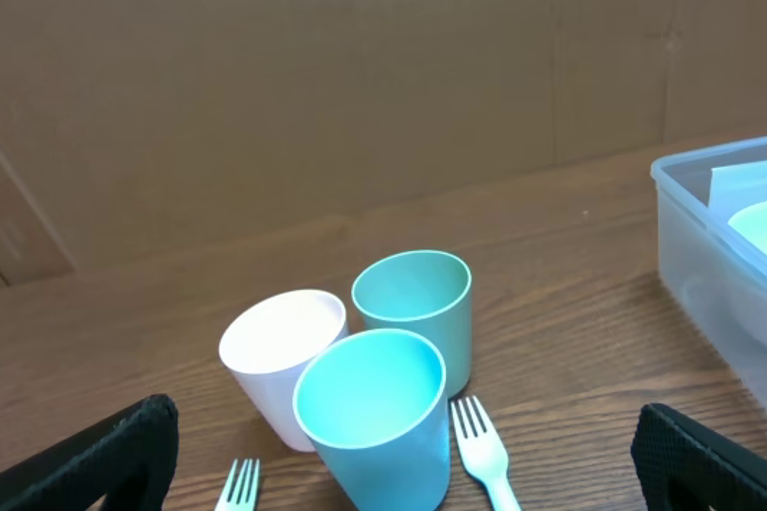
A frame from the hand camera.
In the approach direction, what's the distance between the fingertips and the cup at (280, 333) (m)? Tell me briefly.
The gripper's remaining advance to be level with the cup at (280, 333) is 0.177 metres.
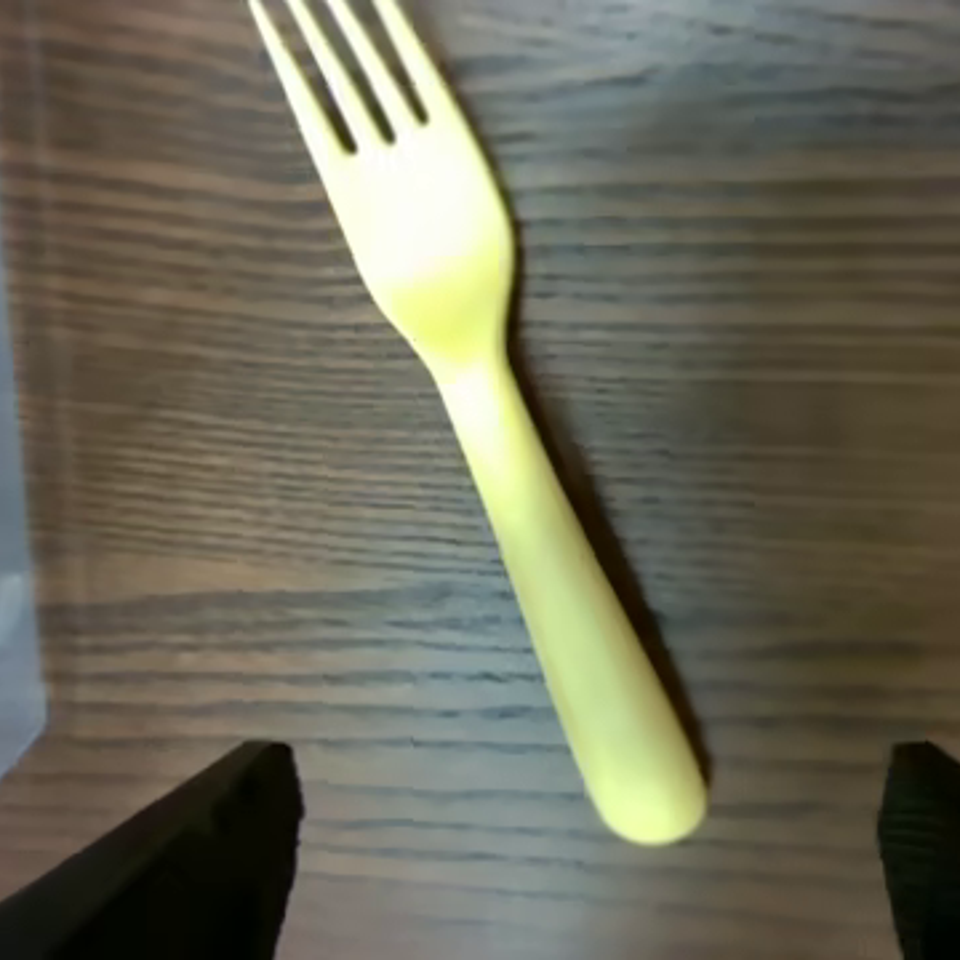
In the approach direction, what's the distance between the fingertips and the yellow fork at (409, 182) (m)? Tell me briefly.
The gripper's remaining advance to be level with the yellow fork at (409, 182) is 0.066 metres.
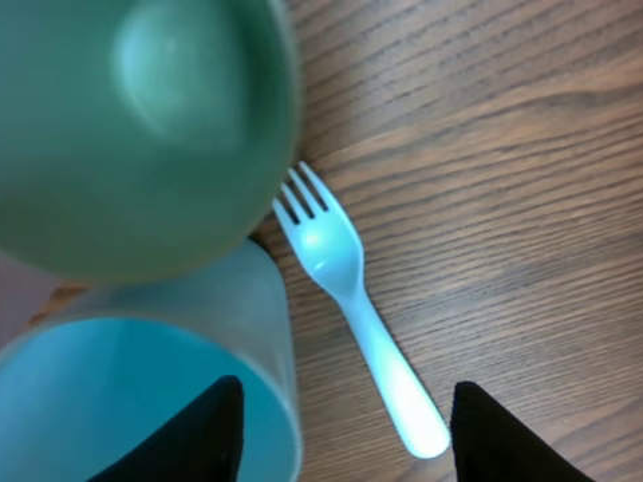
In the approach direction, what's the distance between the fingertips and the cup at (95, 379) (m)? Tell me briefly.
The gripper's remaining advance to be level with the cup at (95, 379) is 0.032 metres.
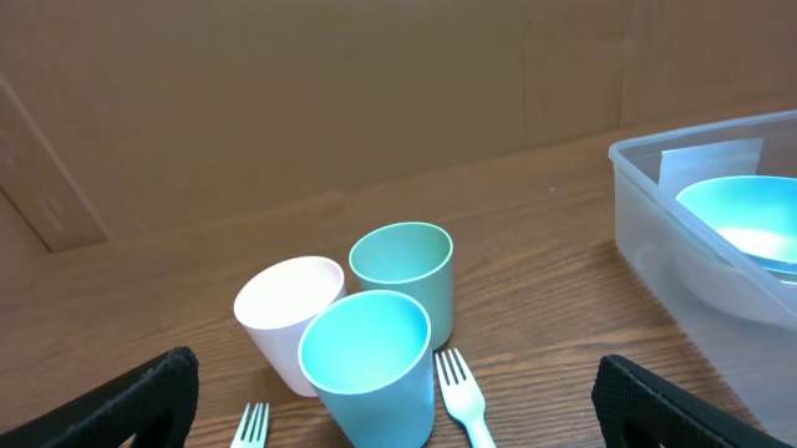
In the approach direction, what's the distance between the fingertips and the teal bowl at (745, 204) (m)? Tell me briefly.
The gripper's remaining advance to be level with the teal bowl at (745, 204) is 0.234 metres.
